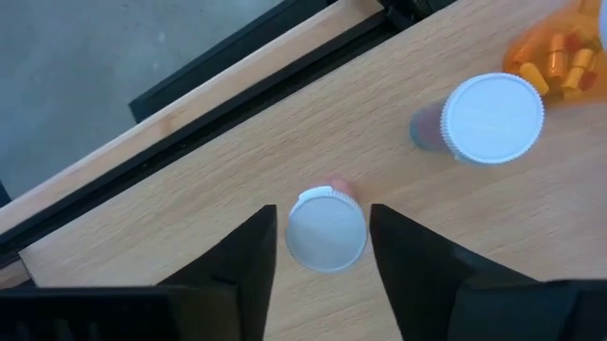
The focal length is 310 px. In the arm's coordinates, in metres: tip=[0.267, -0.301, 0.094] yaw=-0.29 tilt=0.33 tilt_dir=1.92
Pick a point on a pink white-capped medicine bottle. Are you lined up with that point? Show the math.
Pink white-capped medicine bottle: pixel (325, 230)
Where the gripper would land: (332, 221)
Gap right in the image ≈ -0.001 m
Gap up in the image ≈ 0.000 m
Image right, in the arm's axes = (cos(yaw), sin(yaw)) = (cos(-0.29), sin(-0.29)) = (0.958, -0.286)
Image up, in the arm's axes = (-sin(yaw), cos(yaw)) = (0.286, 0.958)
Move = gap right * image right + gap up * image up = -0.001 * (0.958, -0.286) + 0.000 * (0.286, 0.958) = (-0.001, 0.000) m
New position = tip + move = (0.267, -0.301) + (-0.001, 0.000) = (0.266, -0.301) m
Distance to move = sqrt((-0.001)^2 + 0.000^2) = 0.001 m
Lined up (within 0.02 m)? 0.001 < 0.02, so yes
